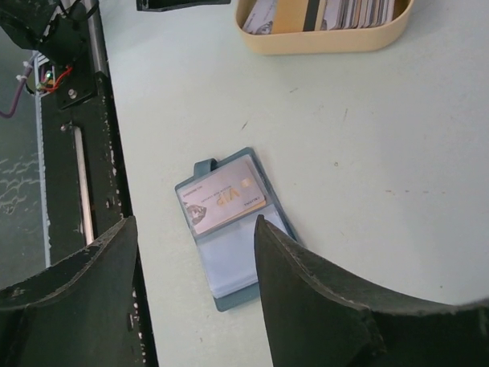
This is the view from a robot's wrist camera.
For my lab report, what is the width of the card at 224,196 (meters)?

0.057 meters

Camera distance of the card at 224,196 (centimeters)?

38.9 centimeters

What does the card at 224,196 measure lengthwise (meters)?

0.088 meters

